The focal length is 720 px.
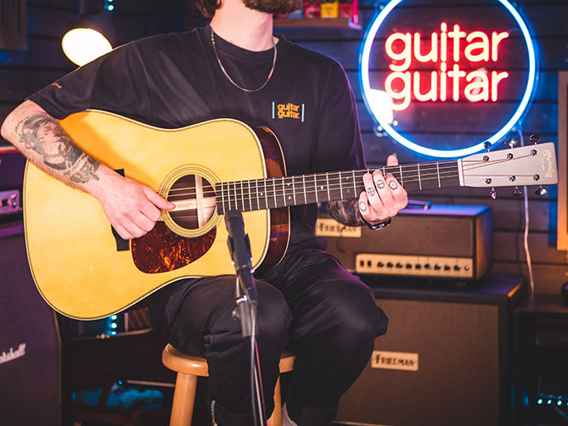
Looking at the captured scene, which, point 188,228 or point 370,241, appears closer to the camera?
point 188,228

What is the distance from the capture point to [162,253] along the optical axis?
6.32 ft

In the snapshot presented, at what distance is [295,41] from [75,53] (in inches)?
44.2

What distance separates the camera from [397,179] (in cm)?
186

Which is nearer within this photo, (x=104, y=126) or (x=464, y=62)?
(x=104, y=126)

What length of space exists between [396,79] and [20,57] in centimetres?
174

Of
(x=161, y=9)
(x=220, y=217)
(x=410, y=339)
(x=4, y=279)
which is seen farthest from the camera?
(x=161, y=9)

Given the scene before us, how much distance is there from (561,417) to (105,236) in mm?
2069

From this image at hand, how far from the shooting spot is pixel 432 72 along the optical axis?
315 centimetres

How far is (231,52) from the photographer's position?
7.30 feet

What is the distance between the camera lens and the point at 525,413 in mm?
2844

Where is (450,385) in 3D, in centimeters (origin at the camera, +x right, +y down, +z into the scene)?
(64, 66, 275)

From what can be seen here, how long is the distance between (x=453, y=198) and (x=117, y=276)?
1.89 metres

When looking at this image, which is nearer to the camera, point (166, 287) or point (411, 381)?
point (166, 287)

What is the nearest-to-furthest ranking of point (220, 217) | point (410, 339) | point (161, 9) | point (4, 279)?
point (220, 217)
point (4, 279)
point (410, 339)
point (161, 9)

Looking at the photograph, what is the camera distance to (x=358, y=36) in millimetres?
3438

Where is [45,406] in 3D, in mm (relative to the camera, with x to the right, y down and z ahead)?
(-814, 662, 2437)

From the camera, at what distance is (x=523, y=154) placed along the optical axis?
1.79 m

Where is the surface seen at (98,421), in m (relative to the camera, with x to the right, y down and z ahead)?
(-0.77, 0.87, 2.98)

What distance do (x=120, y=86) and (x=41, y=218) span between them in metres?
0.46

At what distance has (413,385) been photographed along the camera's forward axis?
2800 mm

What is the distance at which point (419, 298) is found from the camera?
278 centimetres

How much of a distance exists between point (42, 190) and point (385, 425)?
1.63 metres
